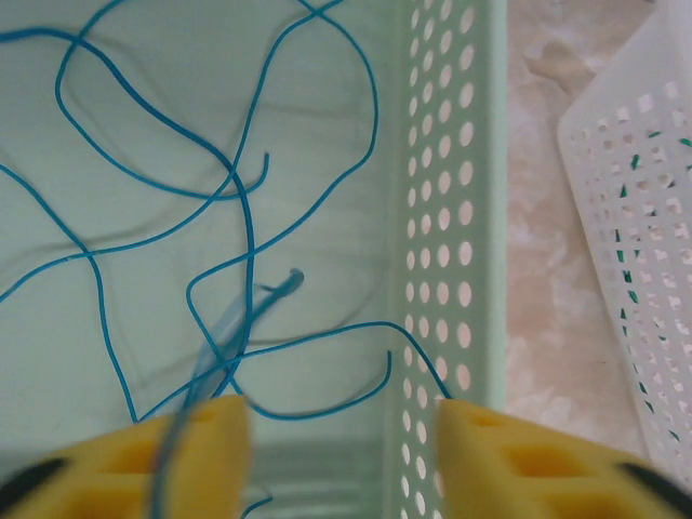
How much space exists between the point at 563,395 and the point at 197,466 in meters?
0.231

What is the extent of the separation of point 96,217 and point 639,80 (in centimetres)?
23.5

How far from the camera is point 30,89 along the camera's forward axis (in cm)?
18.6

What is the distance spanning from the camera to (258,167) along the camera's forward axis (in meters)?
0.205

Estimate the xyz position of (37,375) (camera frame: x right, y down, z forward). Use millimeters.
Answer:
(-129, 48, 181)

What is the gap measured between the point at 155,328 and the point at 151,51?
0.422 ft

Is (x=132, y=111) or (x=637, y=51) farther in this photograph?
(x=132, y=111)

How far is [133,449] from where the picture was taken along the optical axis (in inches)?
2.82

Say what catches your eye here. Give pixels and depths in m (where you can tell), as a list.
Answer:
- blurred blue strand [222,334]
- pale green basket [444,162]: 0.172 m

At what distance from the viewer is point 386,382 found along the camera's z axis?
0.212 m

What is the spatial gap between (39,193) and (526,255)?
243mm

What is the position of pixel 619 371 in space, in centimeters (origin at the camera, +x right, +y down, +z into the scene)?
(16.3, 6.3, 24.5)

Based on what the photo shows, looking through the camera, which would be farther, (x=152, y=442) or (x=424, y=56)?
(x=424, y=56)

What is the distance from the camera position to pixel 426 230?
185 millimetres

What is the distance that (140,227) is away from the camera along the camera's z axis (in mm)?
193

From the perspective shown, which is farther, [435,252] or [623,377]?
[623,377]

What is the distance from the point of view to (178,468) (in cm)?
6.3

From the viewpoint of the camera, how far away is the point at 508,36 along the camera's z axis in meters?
0.242
